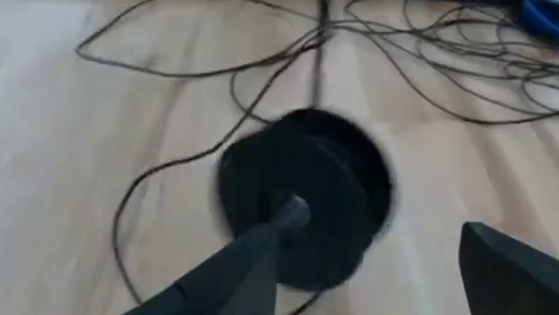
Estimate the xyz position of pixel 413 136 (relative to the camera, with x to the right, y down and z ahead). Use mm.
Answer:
(92, -14, 315)

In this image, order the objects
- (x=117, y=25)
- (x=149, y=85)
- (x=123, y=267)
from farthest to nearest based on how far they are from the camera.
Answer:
(x=117, y=25) → (x=149, y=85) → (x=123, y=267)

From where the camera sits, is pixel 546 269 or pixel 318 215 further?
pixel 318 215

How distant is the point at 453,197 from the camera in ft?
0.889

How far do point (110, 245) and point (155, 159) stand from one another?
66 millimetres

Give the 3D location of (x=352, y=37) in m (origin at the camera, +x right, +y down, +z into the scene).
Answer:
(0.066, -0.107, 0.417)

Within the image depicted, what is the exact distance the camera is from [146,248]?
0.240 meters

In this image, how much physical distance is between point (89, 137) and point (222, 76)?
0.346 feet

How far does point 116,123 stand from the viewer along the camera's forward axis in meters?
0.316

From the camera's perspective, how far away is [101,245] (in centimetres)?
24.1

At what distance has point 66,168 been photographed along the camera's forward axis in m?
0.282

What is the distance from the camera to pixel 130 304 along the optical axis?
21.7 cm

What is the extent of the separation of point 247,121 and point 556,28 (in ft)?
1.022

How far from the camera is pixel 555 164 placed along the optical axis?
296mm

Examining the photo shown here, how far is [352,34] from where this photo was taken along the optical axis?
422 mm

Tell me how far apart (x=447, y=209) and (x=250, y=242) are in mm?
201

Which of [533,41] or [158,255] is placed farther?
[533,41]

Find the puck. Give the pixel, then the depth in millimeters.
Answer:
(311, 200), 167 millimeters
